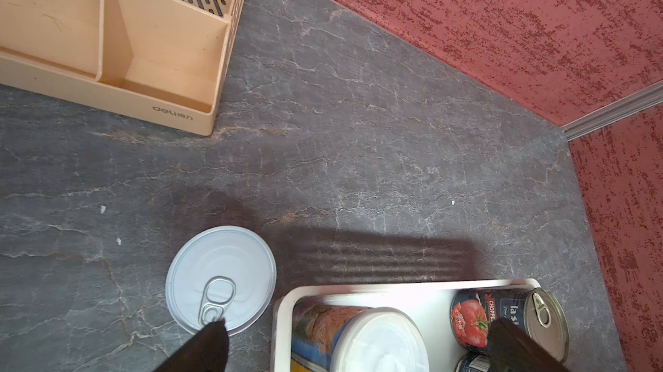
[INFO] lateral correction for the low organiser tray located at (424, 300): right
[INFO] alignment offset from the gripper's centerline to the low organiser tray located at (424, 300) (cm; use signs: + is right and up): 8.6, -20.5
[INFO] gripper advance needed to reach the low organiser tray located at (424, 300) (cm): 18.7
